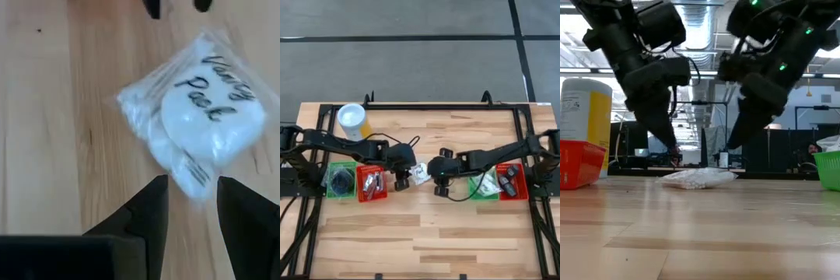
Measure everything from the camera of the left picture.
Query: fingertips to the sachet at x=200, y=116, forward component along the gripper's axis only? Roughly is fine.
Result: 5 centimeters ahead.
